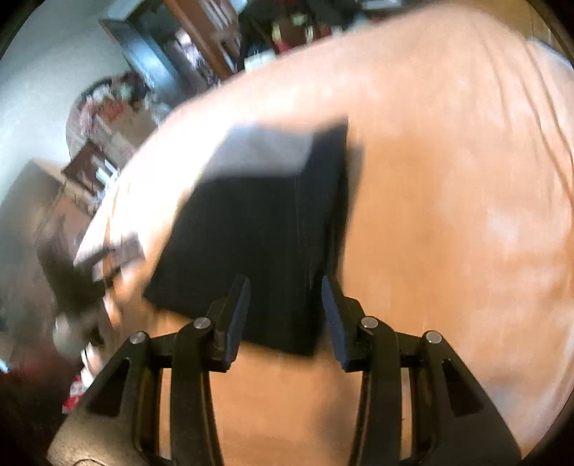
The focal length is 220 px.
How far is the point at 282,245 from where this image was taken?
0.731 feet

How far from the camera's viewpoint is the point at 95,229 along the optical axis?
644 mm

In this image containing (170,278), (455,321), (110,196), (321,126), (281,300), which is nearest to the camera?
(455,321)

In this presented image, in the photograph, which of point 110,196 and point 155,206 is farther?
point 110,196

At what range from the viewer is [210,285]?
0.231 metres

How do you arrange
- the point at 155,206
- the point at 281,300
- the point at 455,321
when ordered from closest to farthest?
the point at 455,321
the point at 281,300
the point at 155,206

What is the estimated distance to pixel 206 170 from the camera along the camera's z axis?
35.3cm

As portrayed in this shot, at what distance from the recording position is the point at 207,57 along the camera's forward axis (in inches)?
60.03

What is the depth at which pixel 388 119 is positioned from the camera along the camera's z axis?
295 millimetres

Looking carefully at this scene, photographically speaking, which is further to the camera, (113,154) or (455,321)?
(113,154)

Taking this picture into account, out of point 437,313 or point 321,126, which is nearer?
point 437,313

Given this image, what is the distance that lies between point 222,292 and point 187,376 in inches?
6.89

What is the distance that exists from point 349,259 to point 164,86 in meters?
2.779

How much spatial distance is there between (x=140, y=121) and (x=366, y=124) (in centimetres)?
214.8

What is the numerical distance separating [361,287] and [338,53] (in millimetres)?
800

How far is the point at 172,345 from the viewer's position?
71 millimetres

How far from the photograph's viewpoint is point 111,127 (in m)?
1.250

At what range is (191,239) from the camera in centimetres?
27.8

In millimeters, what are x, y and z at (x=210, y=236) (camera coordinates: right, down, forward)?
(-96, 5, 266)

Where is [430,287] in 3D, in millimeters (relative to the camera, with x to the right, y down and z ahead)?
(124, 48, 158)

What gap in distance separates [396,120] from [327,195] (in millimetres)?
191

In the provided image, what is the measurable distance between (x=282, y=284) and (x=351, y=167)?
0.573 feet

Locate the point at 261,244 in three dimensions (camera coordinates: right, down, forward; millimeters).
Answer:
(-27, 12, 231)
